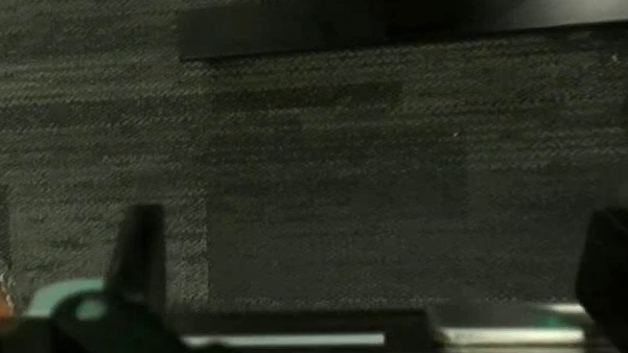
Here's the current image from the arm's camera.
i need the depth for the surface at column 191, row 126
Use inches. 47.7 inches
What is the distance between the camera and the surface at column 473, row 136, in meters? 1.170 meters
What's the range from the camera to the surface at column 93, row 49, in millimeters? 1230 millimeters
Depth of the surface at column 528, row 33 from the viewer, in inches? 46.2 inches
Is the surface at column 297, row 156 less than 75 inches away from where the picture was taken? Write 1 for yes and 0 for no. 1
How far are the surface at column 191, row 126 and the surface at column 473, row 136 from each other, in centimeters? 43.2 centimeters
